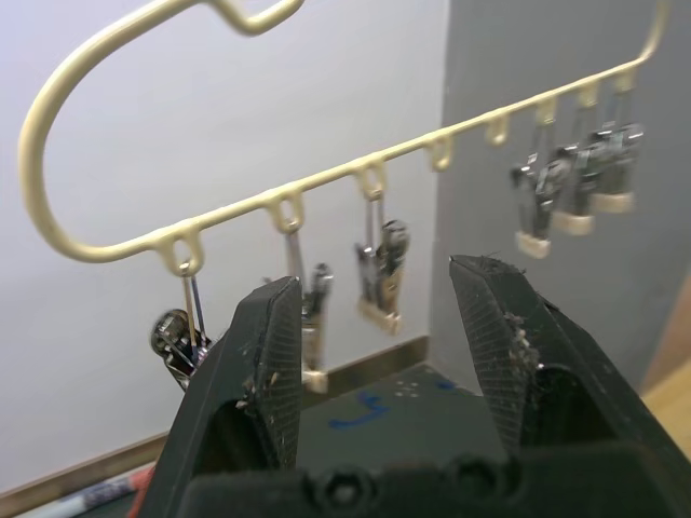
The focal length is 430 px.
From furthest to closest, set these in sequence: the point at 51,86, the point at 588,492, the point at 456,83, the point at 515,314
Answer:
the point at 456,83, the point at 51,86, the point at 515,314, the point at 588,492

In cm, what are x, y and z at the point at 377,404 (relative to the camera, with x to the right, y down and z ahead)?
(6.6, 34.2, 101.2)

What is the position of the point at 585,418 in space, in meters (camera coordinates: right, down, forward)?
(0.035, 0.024, 0.064)

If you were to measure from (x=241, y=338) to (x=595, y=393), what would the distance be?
57mm

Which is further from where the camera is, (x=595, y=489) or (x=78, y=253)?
(x=78, y=253)

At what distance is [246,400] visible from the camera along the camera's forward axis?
0.065 metres

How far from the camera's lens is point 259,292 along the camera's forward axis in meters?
0.090

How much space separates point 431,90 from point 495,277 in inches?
32.96

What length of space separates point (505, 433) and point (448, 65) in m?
0.847

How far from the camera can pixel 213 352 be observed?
7.4 cm

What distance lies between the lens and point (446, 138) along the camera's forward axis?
0.605 ft

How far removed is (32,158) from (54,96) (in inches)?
0.74

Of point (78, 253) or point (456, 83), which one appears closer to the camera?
point (78, 253)

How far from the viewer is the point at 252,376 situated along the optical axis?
0.069 m

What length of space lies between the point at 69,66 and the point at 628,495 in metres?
0.152

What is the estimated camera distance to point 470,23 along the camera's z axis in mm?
761

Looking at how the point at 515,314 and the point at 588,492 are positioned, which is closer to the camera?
the point at 588,492

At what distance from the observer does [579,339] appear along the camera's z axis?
7.0 centimetres

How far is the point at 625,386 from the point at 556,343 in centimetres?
1.1

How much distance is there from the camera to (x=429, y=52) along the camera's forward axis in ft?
2.668

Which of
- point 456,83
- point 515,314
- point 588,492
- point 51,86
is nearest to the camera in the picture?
point 588,492

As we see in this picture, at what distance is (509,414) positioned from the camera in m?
0.073

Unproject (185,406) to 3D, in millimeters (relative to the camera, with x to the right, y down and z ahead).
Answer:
(-25, 23, 65)
